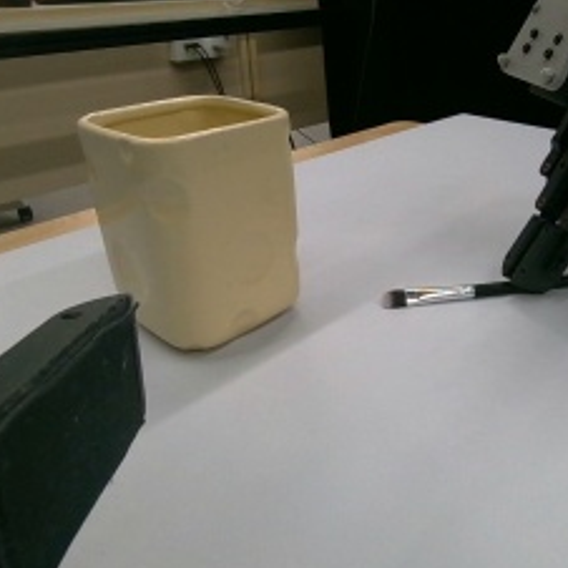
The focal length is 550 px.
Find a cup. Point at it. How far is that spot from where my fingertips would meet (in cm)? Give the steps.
Where the fingertips would meet: at (384, 317), depth ≈ 11.4 cm
Cup: at (187, 154), depth ≈ 22.8 cm
Ahead = object depth − fingertip depth = 22.8 − 11.4 = 11.4 cm
Right of the fingertips ≈ -7.2 cm
Down from the fingertips ≈ -6.1 cm
Distance = √(ahead² + right² + down²) = √(11.4² + (-7.2)² + (-6.1)²) = 14.8 cm
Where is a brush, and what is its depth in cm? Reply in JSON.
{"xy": [413, 297], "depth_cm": 32.0}
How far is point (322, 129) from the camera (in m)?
2.046
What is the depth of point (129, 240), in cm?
25.8
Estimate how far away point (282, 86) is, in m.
1.814
